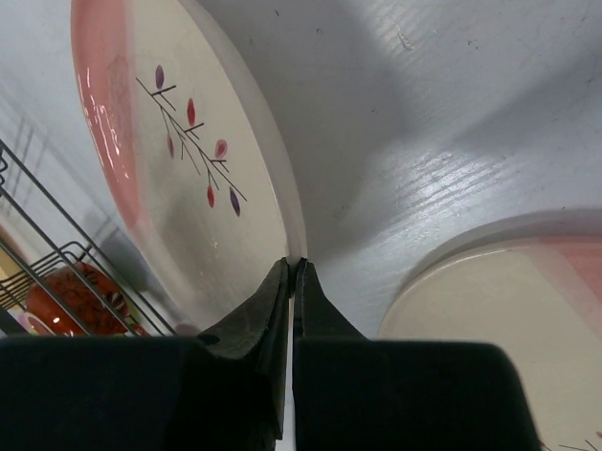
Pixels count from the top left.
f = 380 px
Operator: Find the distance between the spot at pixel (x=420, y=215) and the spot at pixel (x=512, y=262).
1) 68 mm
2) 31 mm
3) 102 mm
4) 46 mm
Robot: 4
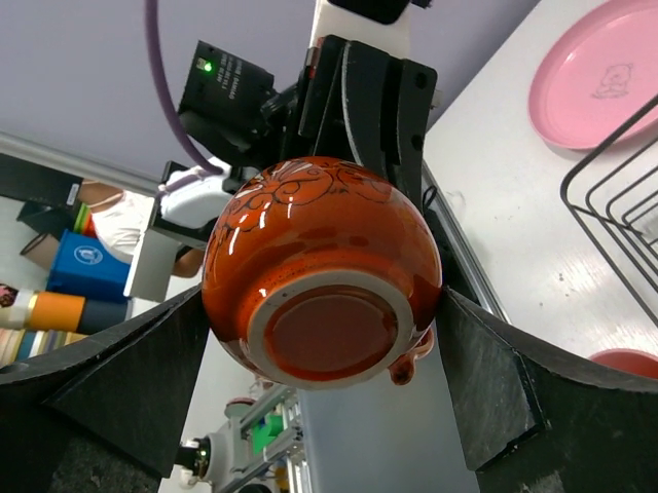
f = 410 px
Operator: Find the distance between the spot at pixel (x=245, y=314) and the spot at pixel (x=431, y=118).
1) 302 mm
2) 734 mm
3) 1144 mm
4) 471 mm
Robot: 2
